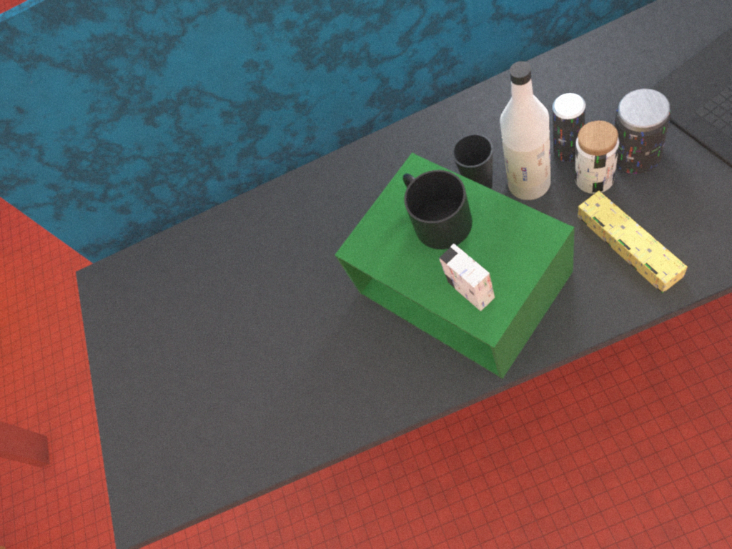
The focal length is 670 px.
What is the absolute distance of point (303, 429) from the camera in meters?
1.141

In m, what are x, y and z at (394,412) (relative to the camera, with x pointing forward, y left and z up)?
(1.113, -0.047, -0.230)

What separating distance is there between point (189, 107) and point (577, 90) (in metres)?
0.741

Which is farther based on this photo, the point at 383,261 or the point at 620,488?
the point at 620,488

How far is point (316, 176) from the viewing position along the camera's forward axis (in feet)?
4.478

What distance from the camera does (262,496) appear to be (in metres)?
2.064

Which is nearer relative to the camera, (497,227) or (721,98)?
(497,227)

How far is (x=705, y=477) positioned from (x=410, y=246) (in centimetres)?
124.2

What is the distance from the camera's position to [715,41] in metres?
1.245

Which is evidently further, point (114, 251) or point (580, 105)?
point (114, 251)

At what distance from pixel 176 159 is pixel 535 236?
2.464 feet

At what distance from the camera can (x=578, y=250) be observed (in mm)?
1151

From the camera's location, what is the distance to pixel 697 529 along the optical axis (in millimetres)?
1733

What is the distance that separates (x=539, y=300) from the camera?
104.2 cm

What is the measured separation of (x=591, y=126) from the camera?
3.602 ft

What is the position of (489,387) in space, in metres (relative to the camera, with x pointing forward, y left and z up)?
(1.091, -0.201, -0.183)

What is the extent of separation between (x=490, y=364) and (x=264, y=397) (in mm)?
400
